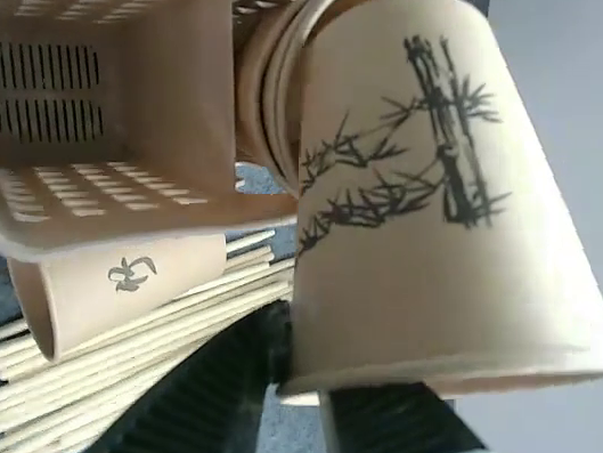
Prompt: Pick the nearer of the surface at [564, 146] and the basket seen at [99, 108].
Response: The basket seen at [99, 108].

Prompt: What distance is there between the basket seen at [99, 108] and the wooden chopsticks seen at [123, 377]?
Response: 163 mm.

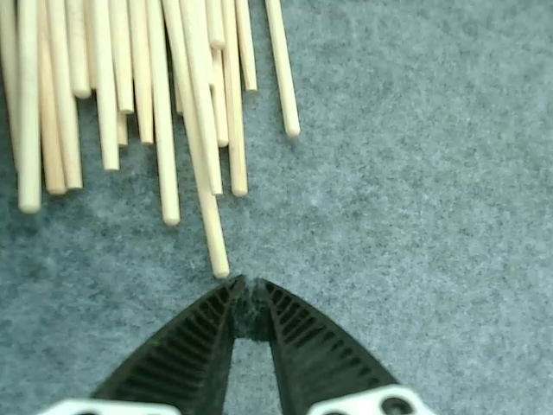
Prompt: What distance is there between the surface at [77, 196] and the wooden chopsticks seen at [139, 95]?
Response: 48 mm.

